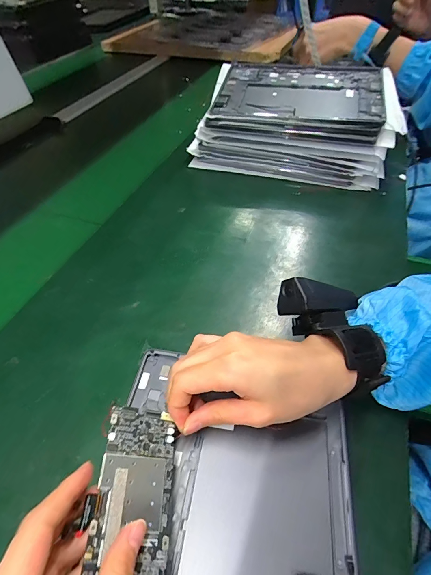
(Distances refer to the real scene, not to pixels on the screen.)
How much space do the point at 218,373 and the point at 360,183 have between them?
41.4 centimetres

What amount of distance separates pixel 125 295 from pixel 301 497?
0.819 feet

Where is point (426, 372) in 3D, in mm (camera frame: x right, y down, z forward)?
(159, 64, 242)

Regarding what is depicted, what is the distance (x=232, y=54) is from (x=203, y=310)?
0.89 metres

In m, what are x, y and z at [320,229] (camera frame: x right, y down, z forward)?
(0.142, -0.079, 0.434)

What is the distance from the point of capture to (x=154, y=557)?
0.18 m

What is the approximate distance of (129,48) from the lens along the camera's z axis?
1091mm

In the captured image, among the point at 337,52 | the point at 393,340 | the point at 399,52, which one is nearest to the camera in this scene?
the point at 393,340

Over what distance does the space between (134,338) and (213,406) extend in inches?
5.22

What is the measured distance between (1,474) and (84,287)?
184 millimetres

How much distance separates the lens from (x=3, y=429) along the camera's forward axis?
266mm

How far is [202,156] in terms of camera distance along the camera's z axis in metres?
0.54

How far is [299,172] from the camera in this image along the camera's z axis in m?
0.50

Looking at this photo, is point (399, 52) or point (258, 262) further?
point (399, 52)

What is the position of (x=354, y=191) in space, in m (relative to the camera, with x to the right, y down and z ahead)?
(0.212, -0.147, 0.489)

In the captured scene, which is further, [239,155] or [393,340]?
[239,155]

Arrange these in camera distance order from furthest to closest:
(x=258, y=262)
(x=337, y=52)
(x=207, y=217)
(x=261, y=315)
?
1. (x=337, y=52)
2. (x=207, y=217)
3. (x=258, y=262)
4. (x=261, y=315)

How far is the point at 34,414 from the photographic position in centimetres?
27.5

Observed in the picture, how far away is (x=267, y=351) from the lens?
21.4 centimetres

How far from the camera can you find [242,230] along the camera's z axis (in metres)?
0.43

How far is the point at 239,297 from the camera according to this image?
1.169 ft

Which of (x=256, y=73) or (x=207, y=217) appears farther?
(x=256, y=73)

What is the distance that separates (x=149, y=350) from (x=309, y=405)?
0.14 m
